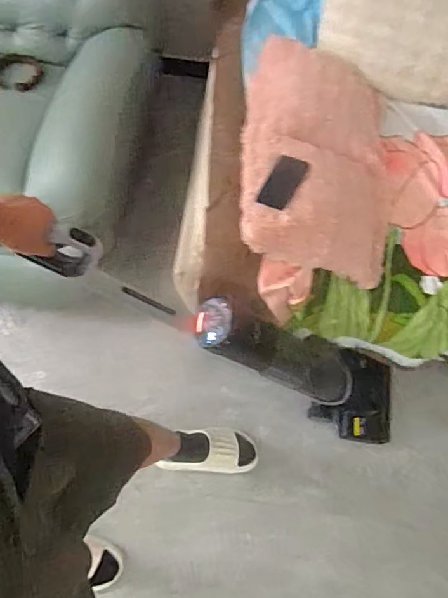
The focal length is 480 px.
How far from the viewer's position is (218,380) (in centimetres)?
156.0

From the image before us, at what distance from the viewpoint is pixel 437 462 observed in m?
1.454

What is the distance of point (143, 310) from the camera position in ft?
5.221

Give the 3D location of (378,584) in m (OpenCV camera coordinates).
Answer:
(0.430, 0.796, 1.329)

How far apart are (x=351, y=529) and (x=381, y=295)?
682mm

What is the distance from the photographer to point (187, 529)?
1.375 m

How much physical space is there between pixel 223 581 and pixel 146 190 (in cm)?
135.3

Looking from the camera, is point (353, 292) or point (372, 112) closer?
point (353, 292)

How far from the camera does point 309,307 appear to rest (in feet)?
4.212

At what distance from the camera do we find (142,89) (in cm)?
165.4

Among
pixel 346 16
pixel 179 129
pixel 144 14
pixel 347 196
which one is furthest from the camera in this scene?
pixel 179 129

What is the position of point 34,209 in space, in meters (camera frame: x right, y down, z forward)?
(-0.283, -0.133, 0.713)

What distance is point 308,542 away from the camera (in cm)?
138.2

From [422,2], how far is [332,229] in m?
0.722

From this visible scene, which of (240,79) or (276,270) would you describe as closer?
(276,270)

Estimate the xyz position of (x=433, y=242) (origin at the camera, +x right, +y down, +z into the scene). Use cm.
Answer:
(59.7, -16.0, 136.3)

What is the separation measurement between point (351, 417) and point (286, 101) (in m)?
0.960

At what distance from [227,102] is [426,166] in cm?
64.3

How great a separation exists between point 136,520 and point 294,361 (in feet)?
2.164

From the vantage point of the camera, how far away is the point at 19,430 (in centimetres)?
39.3

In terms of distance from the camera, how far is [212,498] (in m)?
1.421

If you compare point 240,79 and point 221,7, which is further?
point 221,7

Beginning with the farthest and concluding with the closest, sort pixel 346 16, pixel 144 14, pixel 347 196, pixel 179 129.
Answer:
1. pixel 179 129
2. pixel 144 14
3. pixel 346 16
4. pixel 347 196
